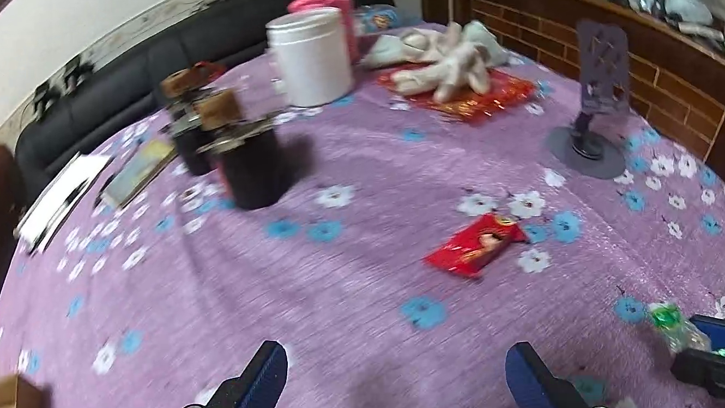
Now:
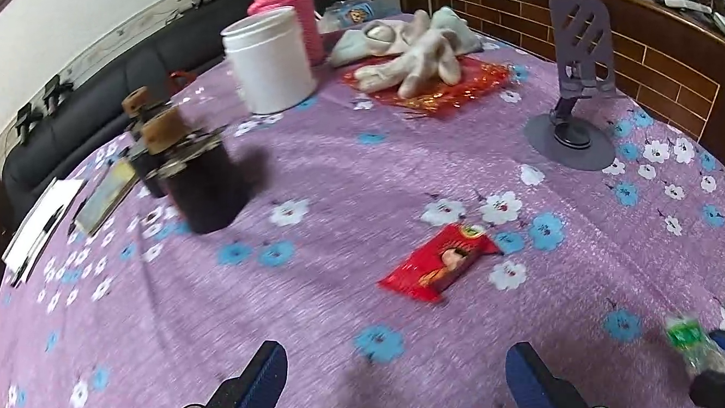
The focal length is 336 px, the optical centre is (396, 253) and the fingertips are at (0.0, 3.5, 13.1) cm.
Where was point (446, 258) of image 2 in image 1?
[484, 241]
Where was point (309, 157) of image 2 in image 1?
[354, 148]
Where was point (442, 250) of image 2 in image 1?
[480, 234]
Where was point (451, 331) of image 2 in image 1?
[486, 304]
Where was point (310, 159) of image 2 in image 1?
[355, 150]
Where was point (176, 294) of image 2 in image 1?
[220, 264]
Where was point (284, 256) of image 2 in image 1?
[332, 233]
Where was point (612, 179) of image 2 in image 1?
[622, 187]
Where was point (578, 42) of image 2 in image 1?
[600, 64]
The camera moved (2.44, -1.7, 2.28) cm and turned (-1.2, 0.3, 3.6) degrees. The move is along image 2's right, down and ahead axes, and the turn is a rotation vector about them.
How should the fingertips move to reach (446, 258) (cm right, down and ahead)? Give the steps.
Same point in image 1: (484, 241)
Lens distortion: small
Corrected for the turn = (484, 241) rotated by (1.2, -0.3, -3.6) degrees = (481, 229)
Disparity in x = 481 − 446 = 35 px
Pixels from centre = 481 − 396 = 85 px
Depth = (focal length × move right − pixels from centre × move ahead) / disparity = (336 × 2.44 − 85 × 2.28) / 35 = (819.84 − 193.8) / 35 = 626.04 / 35 = 17.9 cm
Right of the camera = (x − centre x) × depth / focal length = (446 − 396) × 17.9 / 336 = 2.7 cm
Down from the camera = (y − centre y) × depth / focal length = (258 − 253) × 17.9 / 336 = 0.3 cm
From the fingertips = (right, down, depth) − fingertips = (2.7, 0.3, 17.9) − (0.0, 3.5, 13.1) = (2.7, -3.2, 4.8) cm
Would closing now pinch that exact spot? no
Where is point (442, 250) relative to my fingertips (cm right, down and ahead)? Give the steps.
Same point in image 1: (480, 234)
Lens distortion: small
Corrected for the turn = (480, 234) rotated by (1.2, -0.3, -3.6) degrees = (477, 222)
Disparity in x = 477 − 442 = 35 px
Pixels from centre = 477 − 396 = 81 px
Depth = (focal length × move right − pixels from centre × move ahead) / disparity = (336 × 2.44 − 81 × 2.28) / 35 = (819.84 − 184.68) / 35 = 635.16 / 35 = 18.1 cm
Right of the camera = (x − centre x) × depth / focal length = (442 − 396) × 18.1 / 336 = 2.5 cm
Down from the camera = (y − centre y) × depth / focal length = (250 − 253) × 18.1 / 336 = -0.2 cm
From the fingertips = (right, down, depth) − fingertips = (2.5, -0.2, 18.1) − (0.0, 3.5, 13.1) = (2.5, -3.7, 5.0) cm
Would closing now pinch that exact spot? no
